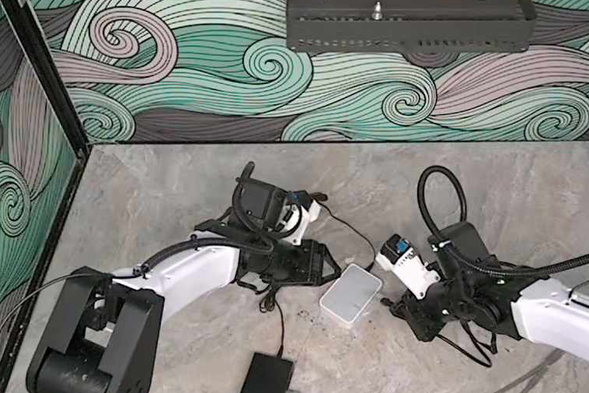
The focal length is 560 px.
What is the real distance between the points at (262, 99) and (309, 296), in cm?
42.4
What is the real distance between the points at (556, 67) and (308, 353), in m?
0.75
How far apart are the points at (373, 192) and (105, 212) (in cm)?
54.2
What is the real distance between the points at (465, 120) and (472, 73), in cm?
12.0
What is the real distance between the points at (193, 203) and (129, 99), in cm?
27.1
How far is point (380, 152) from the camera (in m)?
1.25
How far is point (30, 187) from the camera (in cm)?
108.9
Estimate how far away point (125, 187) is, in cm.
117.2
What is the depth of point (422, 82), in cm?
118.6
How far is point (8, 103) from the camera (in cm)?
102.4
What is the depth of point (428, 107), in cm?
123.0
